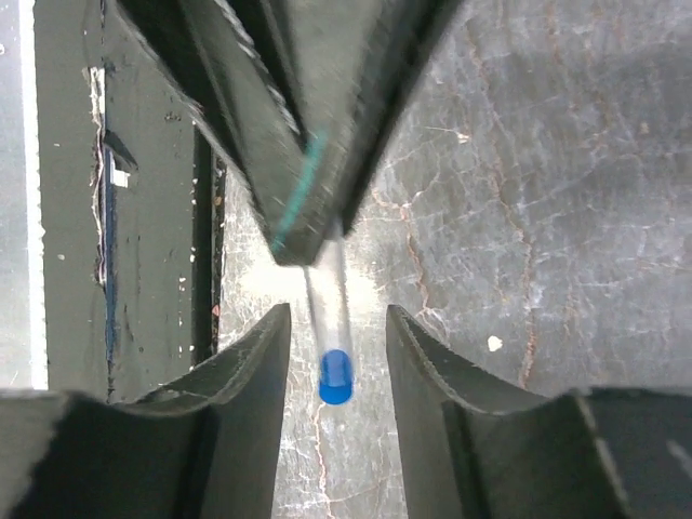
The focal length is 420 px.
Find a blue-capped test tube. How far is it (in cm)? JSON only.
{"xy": [325, 278], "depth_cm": 12.5}
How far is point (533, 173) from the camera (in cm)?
18.9
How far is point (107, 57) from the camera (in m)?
0.245
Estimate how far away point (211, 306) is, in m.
0.247
